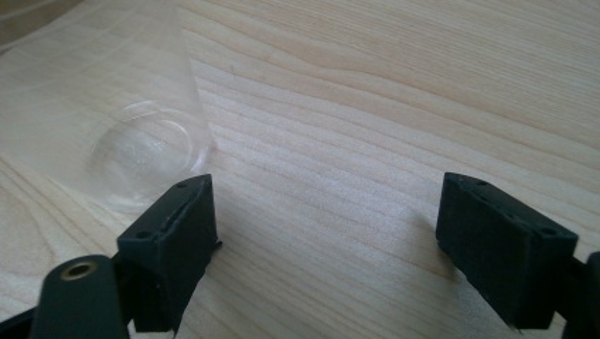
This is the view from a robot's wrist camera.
Tell me the distance between the camera and the cup near 145,139.
~0.123 meters.

Tell me the distance between the camera and the point at 454,130.
~0.125 meters.

Tell me the distance between the camera and the point at 91,236.
~0.103 meters.

Tell me the distance between the camera and the point at 491,157.
~0.118 meters.

Tell me the distance between the camera and the point at 429,197.
~0.110 meters.

Tell me the distance between the camera and the point at 198,199.
~0.077 meters.

What is the distance between the camera and the point at 72,153?
~0.120 meters.

I'd like the distance from the camera to the point at 187,218.
~0.070 meters.

